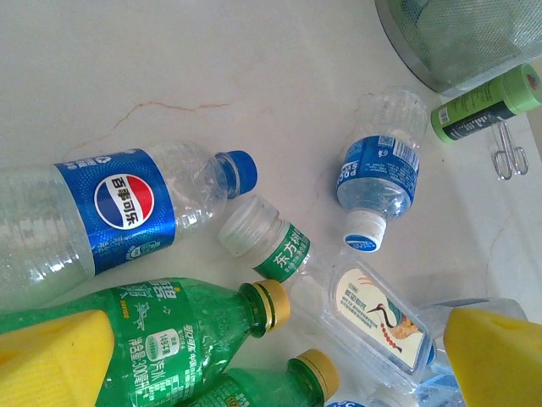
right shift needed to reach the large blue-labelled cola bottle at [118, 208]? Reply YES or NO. NO
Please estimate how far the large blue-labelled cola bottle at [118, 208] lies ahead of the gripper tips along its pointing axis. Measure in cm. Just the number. 6.6
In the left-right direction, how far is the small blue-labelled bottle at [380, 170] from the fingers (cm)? right by 8.2
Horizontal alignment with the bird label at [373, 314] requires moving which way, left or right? right
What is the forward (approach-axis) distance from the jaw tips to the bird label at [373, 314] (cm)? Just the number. 9.1
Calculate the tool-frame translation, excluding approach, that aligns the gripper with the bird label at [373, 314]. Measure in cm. right by 6.2, down by 8.3
